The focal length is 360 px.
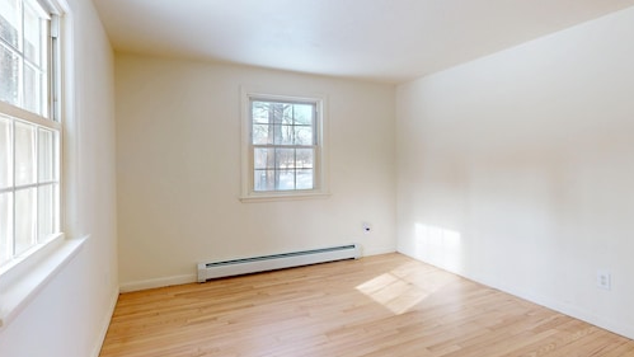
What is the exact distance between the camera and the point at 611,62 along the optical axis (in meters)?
2.44

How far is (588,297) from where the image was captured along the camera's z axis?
2.67 m

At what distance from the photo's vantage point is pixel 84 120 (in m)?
2.14

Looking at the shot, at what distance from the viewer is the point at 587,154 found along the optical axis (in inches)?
103

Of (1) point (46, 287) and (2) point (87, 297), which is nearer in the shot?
(1) point (46, 287)

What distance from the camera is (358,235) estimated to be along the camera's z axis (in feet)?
15.0

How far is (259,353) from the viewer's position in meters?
2.38

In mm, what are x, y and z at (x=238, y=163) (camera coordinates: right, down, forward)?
(-843, -168, 3935)

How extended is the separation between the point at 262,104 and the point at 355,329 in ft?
8.45

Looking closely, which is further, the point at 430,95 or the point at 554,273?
the point at 430,95

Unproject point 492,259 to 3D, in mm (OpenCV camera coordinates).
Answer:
(1695, 782, 3443)

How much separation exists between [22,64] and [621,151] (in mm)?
3442

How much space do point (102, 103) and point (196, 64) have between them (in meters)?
1.21

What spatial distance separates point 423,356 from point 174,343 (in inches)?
65.4

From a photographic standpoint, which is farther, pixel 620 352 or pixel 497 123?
pixel 497 123

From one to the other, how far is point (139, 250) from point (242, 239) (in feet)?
3.23

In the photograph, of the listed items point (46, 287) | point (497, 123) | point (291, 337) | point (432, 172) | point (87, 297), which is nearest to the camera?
point (46, 287)

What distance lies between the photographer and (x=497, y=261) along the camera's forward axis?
3393 mm

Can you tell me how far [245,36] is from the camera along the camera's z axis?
2.97 metres

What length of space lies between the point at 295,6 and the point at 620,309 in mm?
3081

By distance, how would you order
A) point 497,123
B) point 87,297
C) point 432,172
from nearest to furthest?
point 87,297, point 497,123, point 432,172

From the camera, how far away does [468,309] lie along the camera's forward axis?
9.74 feet

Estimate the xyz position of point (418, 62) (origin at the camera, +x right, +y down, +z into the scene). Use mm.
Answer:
(1057, -1201, 3671)
